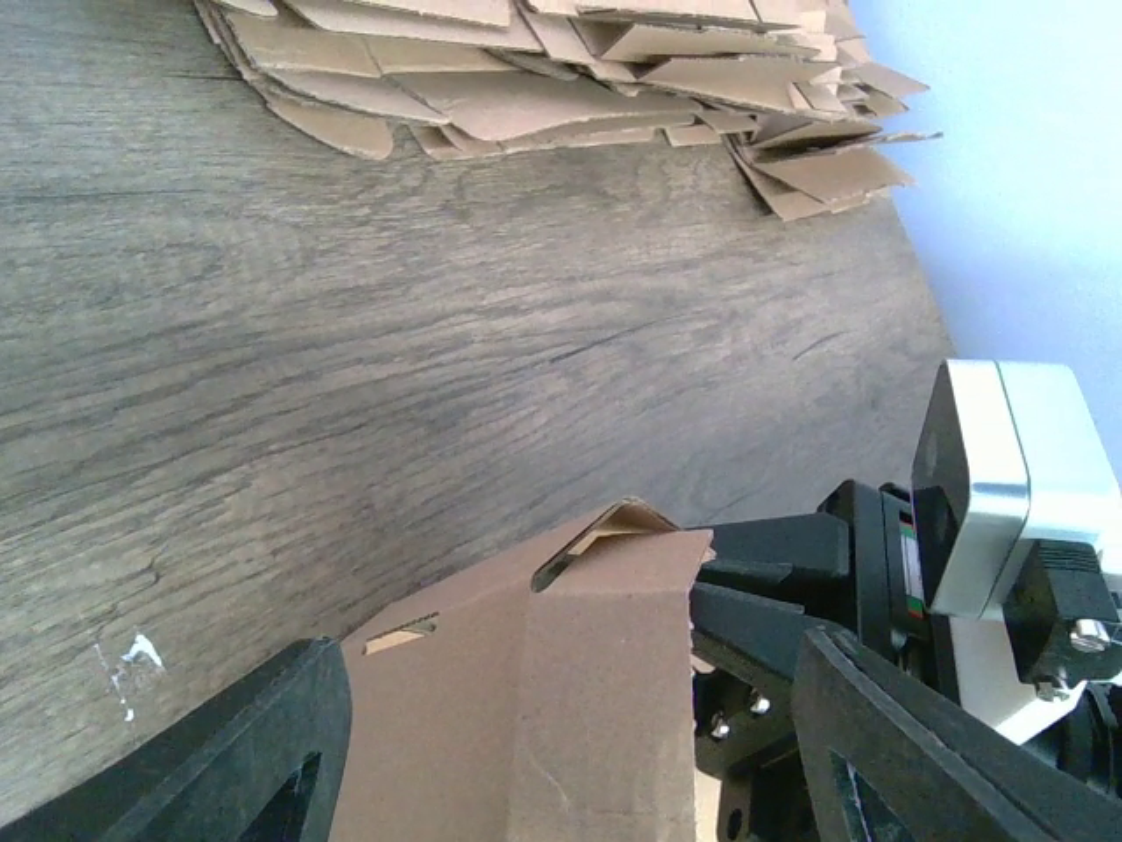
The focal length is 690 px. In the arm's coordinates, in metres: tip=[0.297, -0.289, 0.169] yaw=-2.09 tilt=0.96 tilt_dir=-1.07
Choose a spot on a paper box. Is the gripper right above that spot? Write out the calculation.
Paper box: at (519, 688)
Spot straight below the gripper: (272, 671)
Error right in the image ≈ 0.014 m
Error up in the image ≈ -0.002 m
Image right, in the arm's axes = (cos(yaw), sin(yaw)) = (cos(-2.09), sin(-2.09)) = (-0.496, -0.868)
Image up, in the arm's axes = (-sin(yaw), cos(yaw)) = (0.868, -0.496)
Move = error right · image right + error up · image up = 0.014 · (-0.496, -0.868) + (-0.002) · (0.868, -0.496) = (-0.009, -0.011) m
New position = tip + move = (0.297, -0.289) + (-0.009, -0.011) = (0.288, -0.300) m
Length of the move = √((-0.009)² + (-0.011)²) = 0.014 m
Lined up (within 0.02 m)? 0.014 < 0.02, so yes
